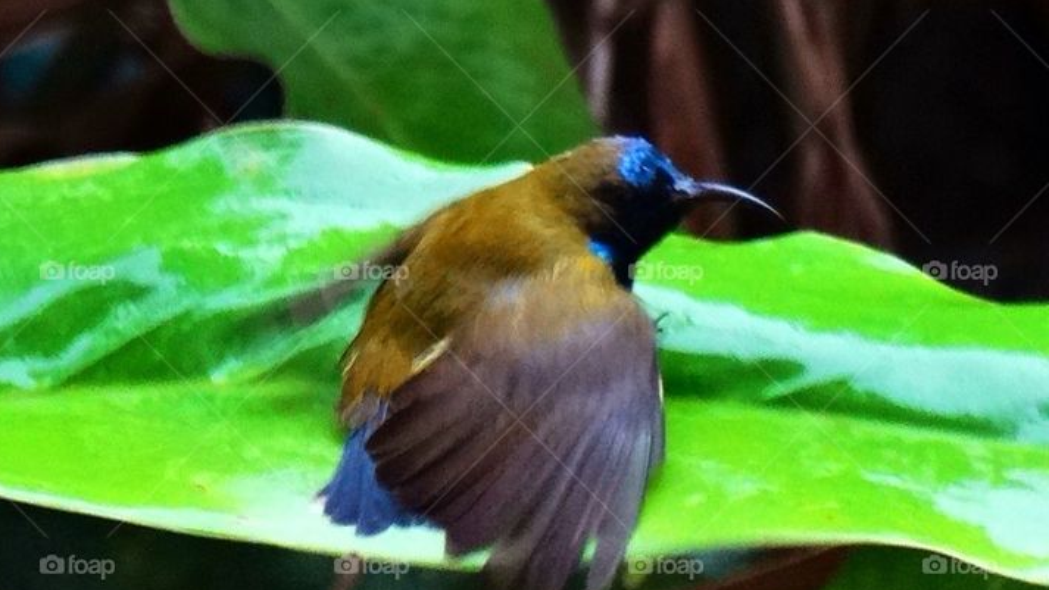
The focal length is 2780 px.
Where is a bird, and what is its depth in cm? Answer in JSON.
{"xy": [520, 371], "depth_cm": 46.3}
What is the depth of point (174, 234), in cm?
46.3
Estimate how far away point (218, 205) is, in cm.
47.0
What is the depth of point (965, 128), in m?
0.750
